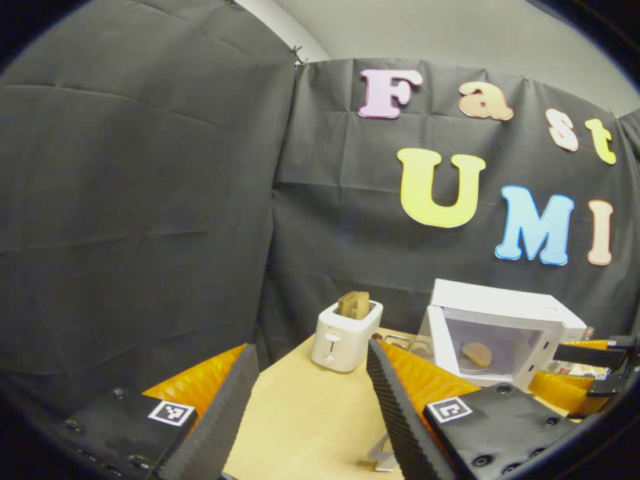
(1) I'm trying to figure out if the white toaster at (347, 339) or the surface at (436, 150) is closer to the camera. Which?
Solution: the white toaster at (347, 339)
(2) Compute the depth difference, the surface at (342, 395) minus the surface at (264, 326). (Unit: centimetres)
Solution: -63.4cm
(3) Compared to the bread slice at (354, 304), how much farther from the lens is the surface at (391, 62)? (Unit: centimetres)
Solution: 28.2cm
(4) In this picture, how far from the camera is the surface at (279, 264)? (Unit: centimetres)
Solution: 107.9cm
